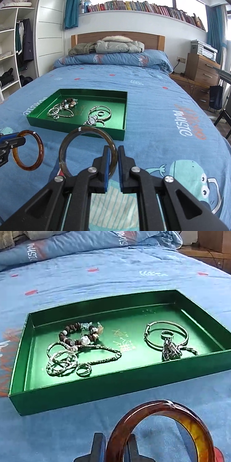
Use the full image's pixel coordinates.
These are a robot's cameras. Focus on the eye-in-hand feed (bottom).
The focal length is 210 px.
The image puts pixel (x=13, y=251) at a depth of 1091 mm.
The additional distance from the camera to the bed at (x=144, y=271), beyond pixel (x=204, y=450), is 577 mm.
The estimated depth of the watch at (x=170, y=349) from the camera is 282 mm.
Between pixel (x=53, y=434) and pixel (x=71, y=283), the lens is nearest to pixel (x=53, y=434).
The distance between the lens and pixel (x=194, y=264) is 806 mm.
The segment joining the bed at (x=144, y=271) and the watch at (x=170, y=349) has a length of 492 mm.
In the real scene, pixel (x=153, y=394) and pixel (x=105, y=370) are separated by 72 mm, point to point.
